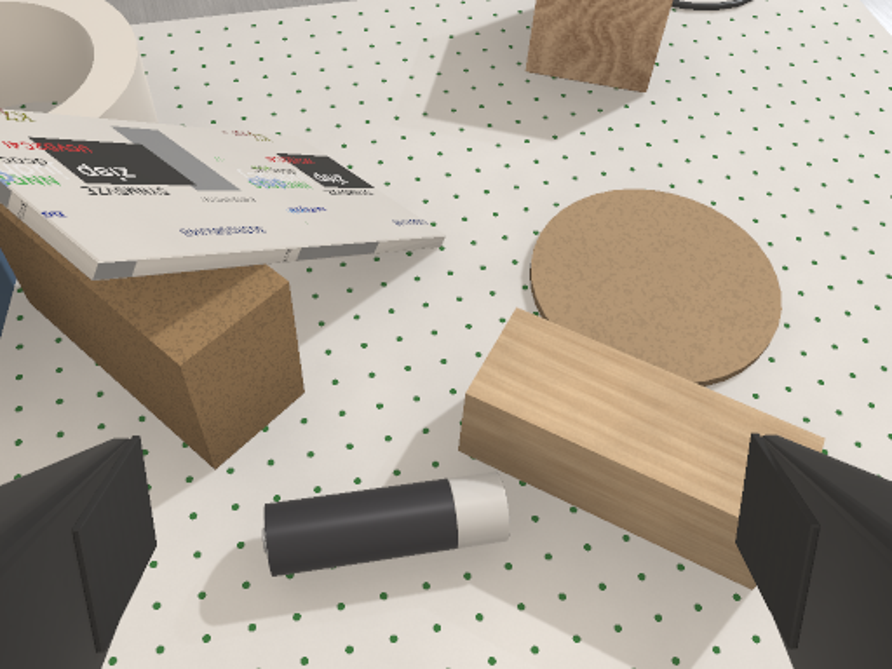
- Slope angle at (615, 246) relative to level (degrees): 0
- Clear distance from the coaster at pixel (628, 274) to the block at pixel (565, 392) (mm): 15
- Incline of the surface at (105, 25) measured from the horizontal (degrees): 0
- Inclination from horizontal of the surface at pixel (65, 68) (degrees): 90
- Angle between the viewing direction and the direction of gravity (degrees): 36
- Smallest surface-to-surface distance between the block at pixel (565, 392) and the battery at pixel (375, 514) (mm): 8
